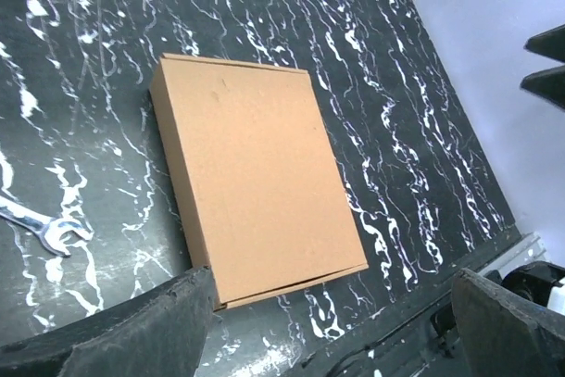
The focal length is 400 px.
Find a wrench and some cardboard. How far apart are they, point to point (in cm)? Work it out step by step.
Wrench: pixel (49, 227), depth: about 35.2 cm
Cardboard: pixel (265, 212), depth: about 41.3 cm
Gap across the image: about 18.2 cm
Depth gap = 41.3 - 35.2 = 6.1 cm
Total distance = sqrt(gap across the image^2 + depth gap^2) = sqrt(18.2^2 + 6.1^2) = 19.2 cm
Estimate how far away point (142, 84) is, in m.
0.44
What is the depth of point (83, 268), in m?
0.36
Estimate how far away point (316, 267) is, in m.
0.43
